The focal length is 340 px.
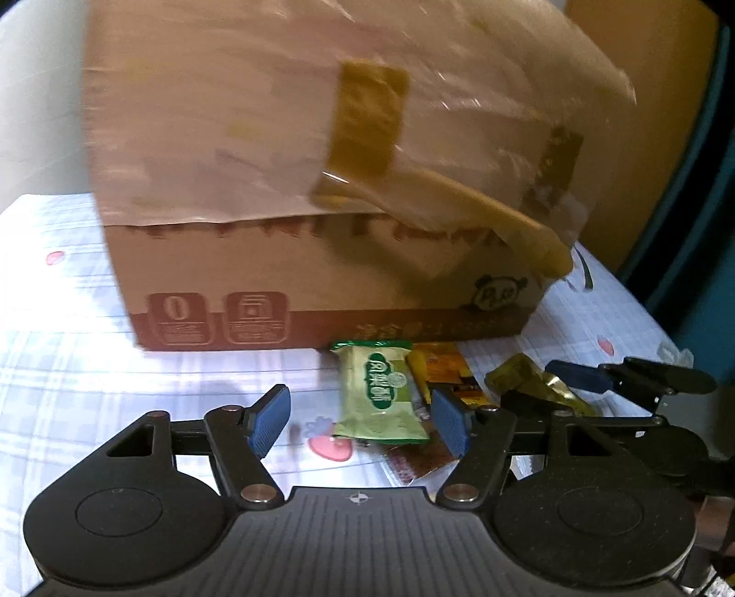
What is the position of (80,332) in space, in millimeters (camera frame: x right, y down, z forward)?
(-199, 17, 186)

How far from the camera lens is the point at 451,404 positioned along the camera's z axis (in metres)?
0.117

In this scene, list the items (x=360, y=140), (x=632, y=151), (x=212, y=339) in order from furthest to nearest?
(x=632, y=151) → (x=212, y=339) → (x=360, y=140)

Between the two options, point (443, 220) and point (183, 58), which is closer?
point (183, 58)

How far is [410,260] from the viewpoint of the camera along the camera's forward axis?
18.5 centimetres

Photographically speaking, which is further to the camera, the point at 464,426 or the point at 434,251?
the point at 434,251

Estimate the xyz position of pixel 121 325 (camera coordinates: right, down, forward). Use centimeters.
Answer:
(-16.7, 1.2, 20.1)

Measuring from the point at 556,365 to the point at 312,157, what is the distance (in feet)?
0.741

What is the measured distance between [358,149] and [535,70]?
94mm

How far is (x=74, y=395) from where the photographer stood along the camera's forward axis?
154mm

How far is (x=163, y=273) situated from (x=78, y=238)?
220 millimetres

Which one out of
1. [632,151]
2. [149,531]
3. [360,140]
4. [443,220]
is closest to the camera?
[149,531]

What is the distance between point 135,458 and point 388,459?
0.143 meters

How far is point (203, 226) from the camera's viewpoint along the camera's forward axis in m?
0.141

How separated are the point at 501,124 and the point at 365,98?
2.64 inches

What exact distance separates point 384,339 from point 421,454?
0.261ft

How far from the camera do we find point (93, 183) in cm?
10.9

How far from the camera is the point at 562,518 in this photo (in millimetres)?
46

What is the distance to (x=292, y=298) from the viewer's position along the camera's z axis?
18.6cm

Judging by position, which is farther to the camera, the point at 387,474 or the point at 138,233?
the point at 387,474

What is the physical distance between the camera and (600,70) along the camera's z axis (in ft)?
0.370

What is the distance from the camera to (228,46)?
89 mm

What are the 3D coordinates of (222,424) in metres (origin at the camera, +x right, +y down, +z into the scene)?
(-0.038, 0.032, 0.087)
